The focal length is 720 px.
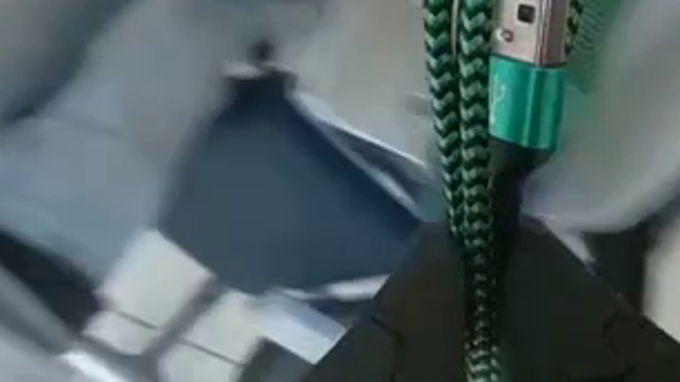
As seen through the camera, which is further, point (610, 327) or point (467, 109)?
point (467, 109)

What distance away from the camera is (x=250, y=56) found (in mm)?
1031

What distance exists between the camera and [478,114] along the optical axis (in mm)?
90

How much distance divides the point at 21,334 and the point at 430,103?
62.6cm

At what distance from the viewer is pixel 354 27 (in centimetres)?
28.6

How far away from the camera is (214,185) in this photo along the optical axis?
114.4cm

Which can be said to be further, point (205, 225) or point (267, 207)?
point (205, 225)

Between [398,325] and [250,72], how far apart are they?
0.987m

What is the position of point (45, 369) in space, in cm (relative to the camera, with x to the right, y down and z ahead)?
(-30.8, 18.7, 80.2)

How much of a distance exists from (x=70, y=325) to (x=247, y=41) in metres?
0.441

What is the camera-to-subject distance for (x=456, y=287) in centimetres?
8.1

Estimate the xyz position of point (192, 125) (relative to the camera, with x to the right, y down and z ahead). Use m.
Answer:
(-0.196, -0.090, 0.982)

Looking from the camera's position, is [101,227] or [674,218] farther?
[101,227]

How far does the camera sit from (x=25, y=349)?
784 mm

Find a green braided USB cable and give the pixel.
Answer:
(498, 14)

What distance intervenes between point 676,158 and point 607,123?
0.115 feet

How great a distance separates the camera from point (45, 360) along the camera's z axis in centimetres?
79.7

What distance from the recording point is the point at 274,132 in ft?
3.216
